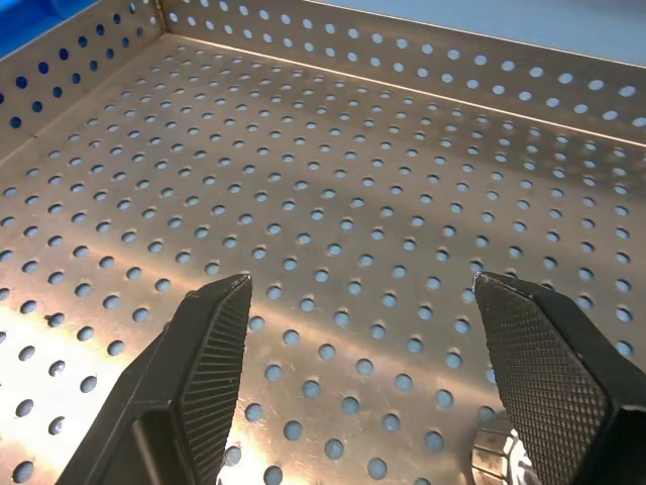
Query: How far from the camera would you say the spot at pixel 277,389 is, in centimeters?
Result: 16.1 cm
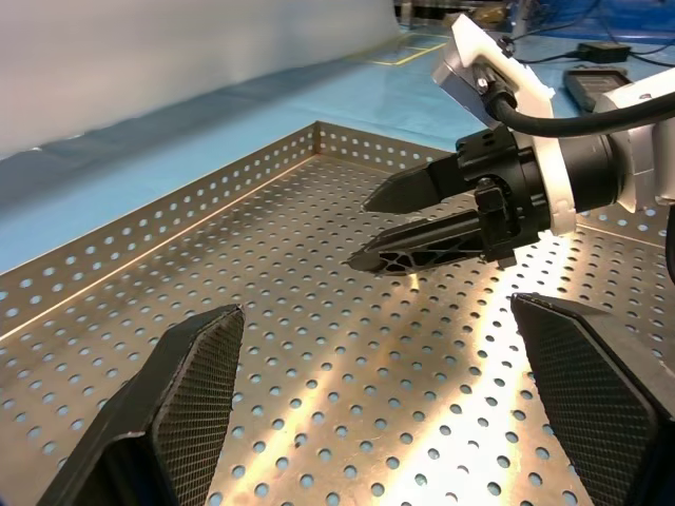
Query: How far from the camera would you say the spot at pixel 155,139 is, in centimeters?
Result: 51.9 cm
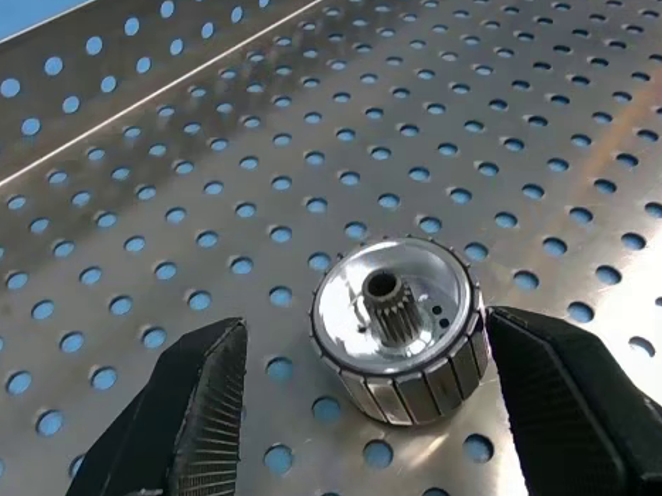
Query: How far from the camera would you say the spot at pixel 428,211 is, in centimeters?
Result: 17.7 cm
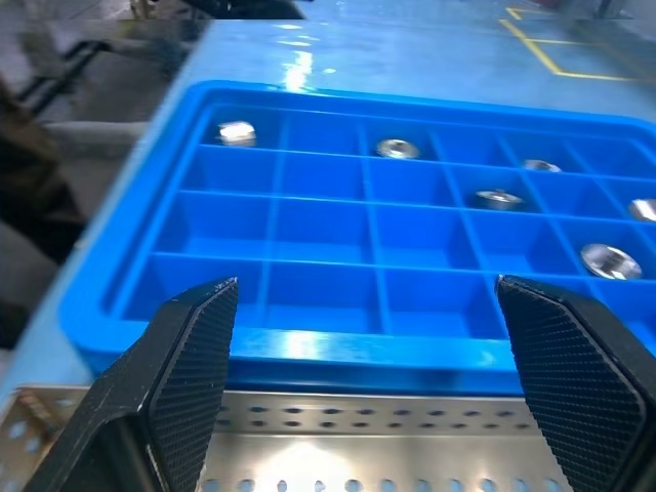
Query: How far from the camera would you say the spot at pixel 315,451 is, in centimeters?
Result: 17.4 cm
